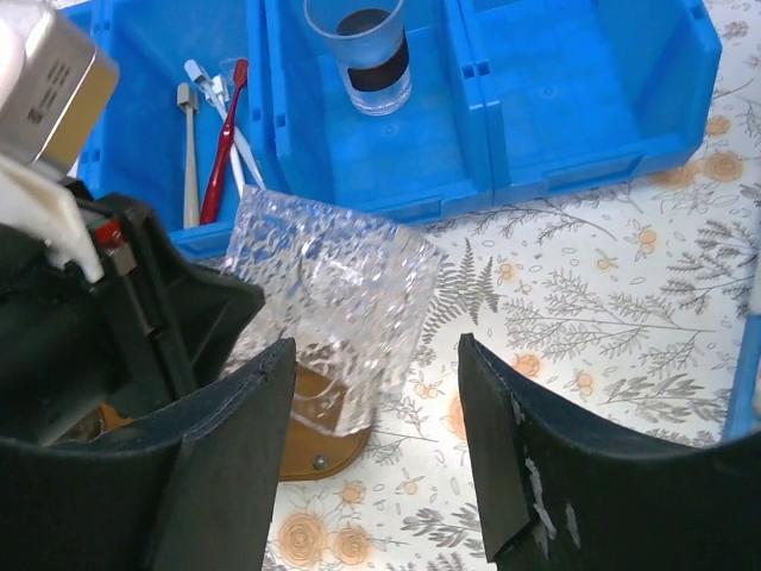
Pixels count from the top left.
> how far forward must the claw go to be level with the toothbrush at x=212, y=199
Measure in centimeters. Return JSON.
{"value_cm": 28.2}
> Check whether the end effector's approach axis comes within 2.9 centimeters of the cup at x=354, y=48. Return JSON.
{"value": false}
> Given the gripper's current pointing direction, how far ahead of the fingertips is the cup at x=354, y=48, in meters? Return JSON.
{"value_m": 0.310}
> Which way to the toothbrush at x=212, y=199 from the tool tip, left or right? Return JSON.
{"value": "left"}
